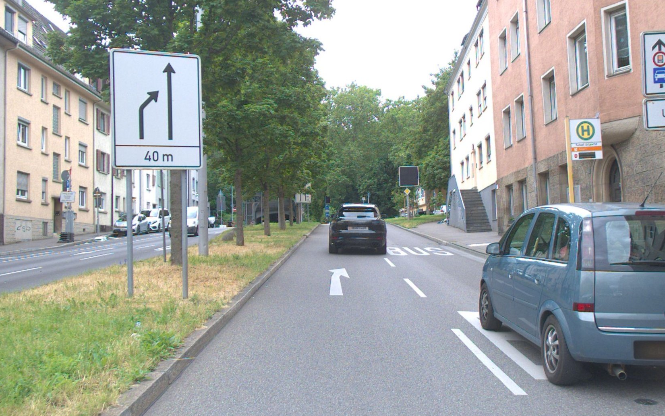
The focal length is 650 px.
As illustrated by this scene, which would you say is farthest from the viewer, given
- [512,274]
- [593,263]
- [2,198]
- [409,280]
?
[2,198]

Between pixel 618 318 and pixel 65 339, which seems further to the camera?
pixel 65 339

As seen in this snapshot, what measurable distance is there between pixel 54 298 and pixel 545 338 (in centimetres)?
714

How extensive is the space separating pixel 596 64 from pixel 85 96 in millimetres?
39514

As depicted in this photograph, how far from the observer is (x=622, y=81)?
49.2ft

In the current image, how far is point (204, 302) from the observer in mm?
9140

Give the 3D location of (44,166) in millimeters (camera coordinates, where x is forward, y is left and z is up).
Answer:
(40579, 17702, 2442)

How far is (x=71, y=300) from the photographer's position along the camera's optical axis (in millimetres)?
9093

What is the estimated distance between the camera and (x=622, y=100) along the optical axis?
1500 centimetres

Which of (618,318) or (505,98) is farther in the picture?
(505,98)

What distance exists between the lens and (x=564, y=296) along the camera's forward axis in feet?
18.4

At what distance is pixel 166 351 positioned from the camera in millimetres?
6077

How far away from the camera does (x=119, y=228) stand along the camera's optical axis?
4765cm

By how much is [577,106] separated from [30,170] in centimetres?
3268

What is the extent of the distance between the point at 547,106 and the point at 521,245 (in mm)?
15395

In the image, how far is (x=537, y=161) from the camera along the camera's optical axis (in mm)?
22353

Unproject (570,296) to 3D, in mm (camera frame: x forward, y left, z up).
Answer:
(5537, -2044, -726)

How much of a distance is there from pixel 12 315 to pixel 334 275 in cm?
819

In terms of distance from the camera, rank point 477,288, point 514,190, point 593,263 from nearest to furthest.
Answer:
point 593,263 → point 477,288 → point 514,190

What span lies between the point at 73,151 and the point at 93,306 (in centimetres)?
3970

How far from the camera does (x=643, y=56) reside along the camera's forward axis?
1028 cm

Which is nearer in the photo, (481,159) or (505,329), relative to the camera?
(505,329)

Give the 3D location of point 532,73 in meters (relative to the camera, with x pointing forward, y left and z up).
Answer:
(22.49, -7.01, 4.50)
